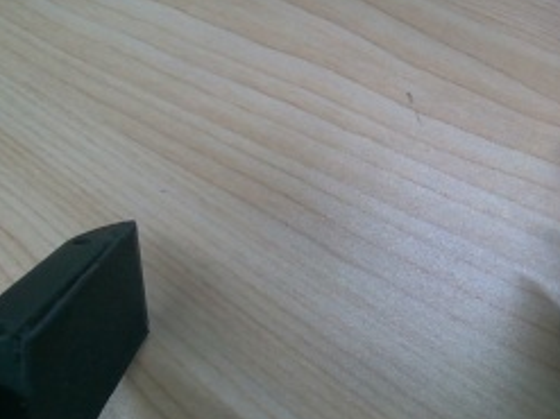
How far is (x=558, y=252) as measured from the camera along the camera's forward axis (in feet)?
0.34

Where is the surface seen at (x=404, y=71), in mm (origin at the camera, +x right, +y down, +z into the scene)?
(34, -37, 130)

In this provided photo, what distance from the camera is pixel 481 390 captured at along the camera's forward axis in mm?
91

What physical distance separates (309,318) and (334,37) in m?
0.08

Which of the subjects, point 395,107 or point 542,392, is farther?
point 395,107

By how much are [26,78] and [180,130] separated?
0.05 meters

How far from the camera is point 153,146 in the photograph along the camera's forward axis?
0.12 metres

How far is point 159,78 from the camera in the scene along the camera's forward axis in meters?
0.13

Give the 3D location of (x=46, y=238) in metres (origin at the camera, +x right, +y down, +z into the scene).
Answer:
(-0.051, 0.006, 0.112)

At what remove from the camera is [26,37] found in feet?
0.47

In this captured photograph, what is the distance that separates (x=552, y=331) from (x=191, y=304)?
0.240ft

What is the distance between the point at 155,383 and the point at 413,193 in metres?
0.07

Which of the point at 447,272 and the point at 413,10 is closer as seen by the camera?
the point at 447,272

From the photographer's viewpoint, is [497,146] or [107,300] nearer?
[107,300]

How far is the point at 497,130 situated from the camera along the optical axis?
4.70 inches

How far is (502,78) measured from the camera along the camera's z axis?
127 millimetres

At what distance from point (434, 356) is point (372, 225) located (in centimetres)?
3.1

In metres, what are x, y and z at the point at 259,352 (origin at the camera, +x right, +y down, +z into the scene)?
(-0.004, 0.028, 0.098)

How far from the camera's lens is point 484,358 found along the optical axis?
0.09 m

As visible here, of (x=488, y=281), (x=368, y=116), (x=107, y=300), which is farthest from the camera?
(x=368, y=116)

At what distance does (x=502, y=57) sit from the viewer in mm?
131

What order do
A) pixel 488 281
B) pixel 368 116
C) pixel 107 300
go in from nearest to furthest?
pixel 107 300, pixel 488 281, pixel 368 116
